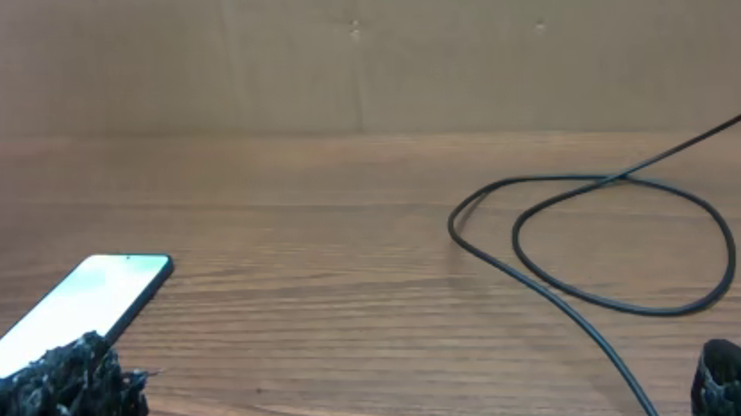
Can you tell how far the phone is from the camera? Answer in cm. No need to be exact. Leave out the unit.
41
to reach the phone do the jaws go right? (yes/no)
no
